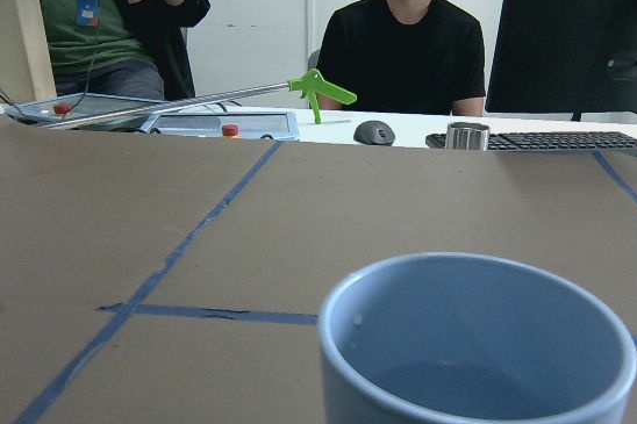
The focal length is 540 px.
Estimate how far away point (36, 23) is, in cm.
130.9
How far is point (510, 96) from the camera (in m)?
0.737
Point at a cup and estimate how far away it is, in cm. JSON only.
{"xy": [479, 374], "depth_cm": 17.9}
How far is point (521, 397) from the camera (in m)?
0.172
